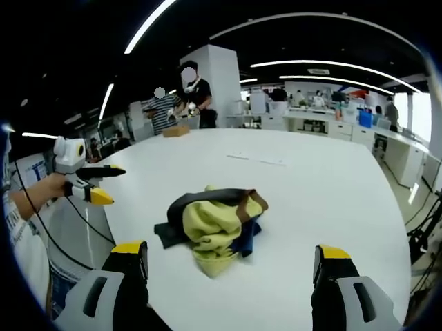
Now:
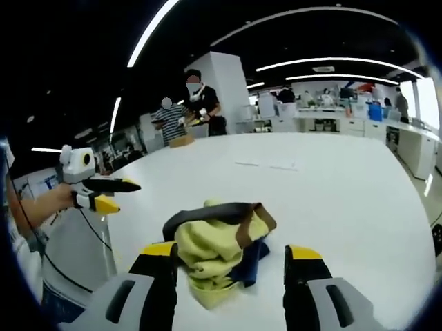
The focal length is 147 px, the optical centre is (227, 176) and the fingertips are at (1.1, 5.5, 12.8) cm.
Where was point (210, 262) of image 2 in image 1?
[215, 235]
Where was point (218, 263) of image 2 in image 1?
[222, 235]
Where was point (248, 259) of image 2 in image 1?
[245, 234]
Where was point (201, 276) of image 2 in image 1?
[206, 248]
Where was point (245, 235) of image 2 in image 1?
[243, 213]
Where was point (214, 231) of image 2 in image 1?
[218, 209]
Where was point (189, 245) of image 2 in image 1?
[197, 221]
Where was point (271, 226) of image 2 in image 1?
[264, 207]
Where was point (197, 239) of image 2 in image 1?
[205, 216]
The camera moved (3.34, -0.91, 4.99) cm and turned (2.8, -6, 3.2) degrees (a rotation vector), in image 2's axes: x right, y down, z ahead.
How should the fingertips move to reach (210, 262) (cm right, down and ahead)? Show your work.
In image 1: (215, 235)
Lens distortion: large, but it mostly cancels out here
With the camera's turn undone = (215, 235) rotated by (-2.8, 6, -3.2) degrees = (234, 244)
Disparity in x = 234 - 210 = 24 px
Pixels from centre = 234 - 227 = 7 px
Depth = (focal length * move right - pixels from centre * move ahead) / disparity = (147 * 3.34 - 7 * 4.99) / 24 = (490.98 - 34.93) / 24 = 456.05 / 24 = 19.0 cm
Right of the camera ≈ -2.5 cm
Down from the camera ≈ 12.8 cm
From the fingertips = (right, down, depth) - fingertips = (-2.5, 12.8, 19.0) - (1.1, 5.5, 12.8) = (-3.6, 7.3, 6.2) cm
Would closing now pinch that exact spot? no
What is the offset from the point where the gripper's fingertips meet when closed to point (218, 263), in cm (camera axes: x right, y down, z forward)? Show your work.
In image 1: (222, 235)
Lens distortion: too large to triangulate
Depth ≈ 17.9 cm
Right of the camera ≈ -1.3 cm
Down from the camera ≈ 12.1 cm
From the fingertips = (right, down, depth) - fingertips = (-1.3, 12.1, 17.9) - (1.1, 5.5, 12.8) = (-2.4, 6.6, 5.1) cm
Would closing now pinch that exact spot? no
